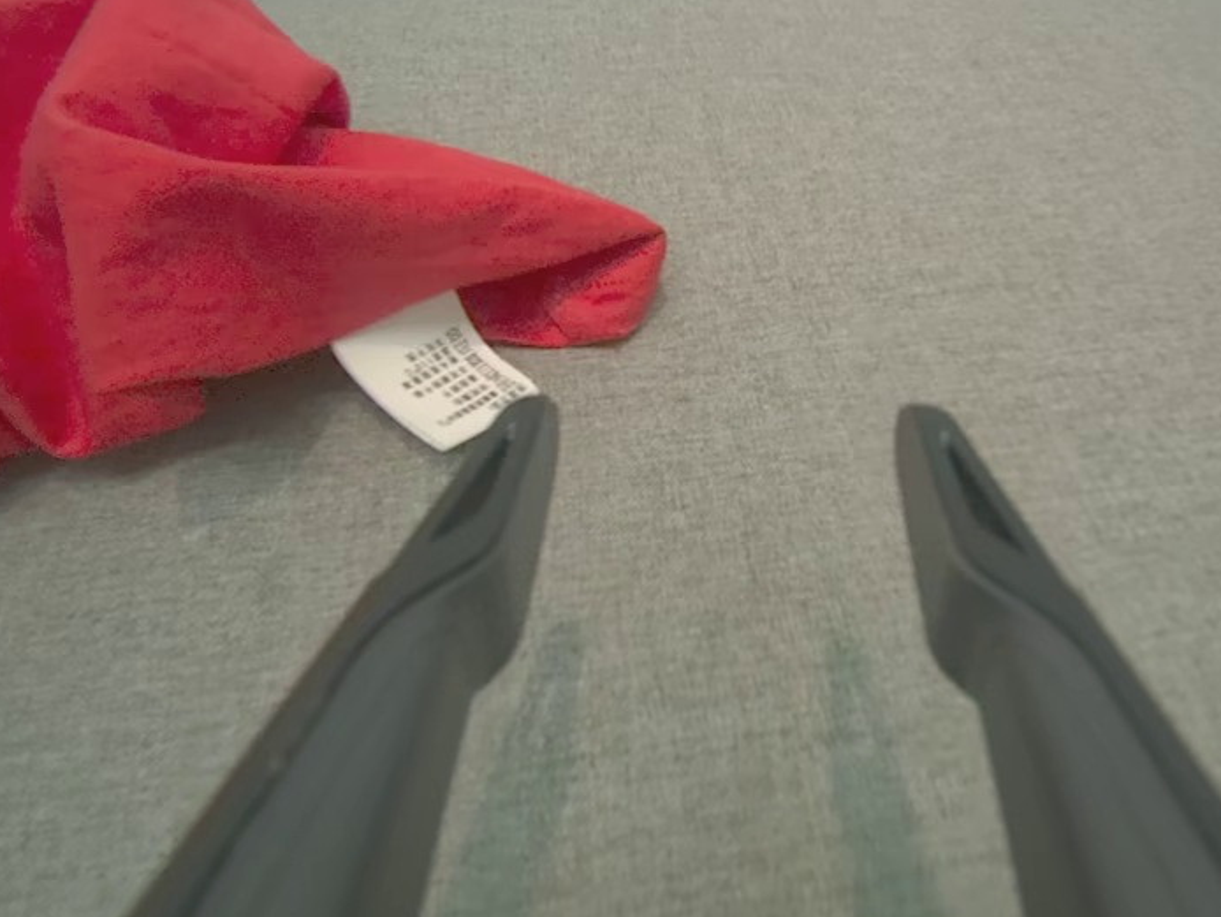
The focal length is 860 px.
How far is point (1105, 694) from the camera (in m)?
0.072
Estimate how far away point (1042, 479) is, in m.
0.164
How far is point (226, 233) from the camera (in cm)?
13.1
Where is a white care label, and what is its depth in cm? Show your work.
Location: (435, 368)
Opposite edges: (386, 412), (476, 331)
Size in the image = √((476 − 386)² + (412 − 331)²) = 121 px
True size ≈ 2.4 cm
Depth = focal length × true size ÷ size in the image = 860 × 2.4 ÷ 121 = 17.1 cm
